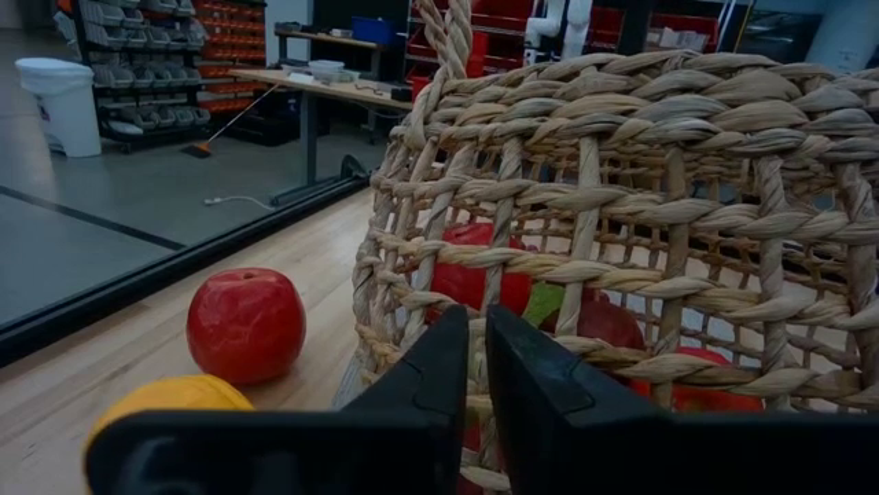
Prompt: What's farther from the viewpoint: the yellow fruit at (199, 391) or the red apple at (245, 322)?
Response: the red apple

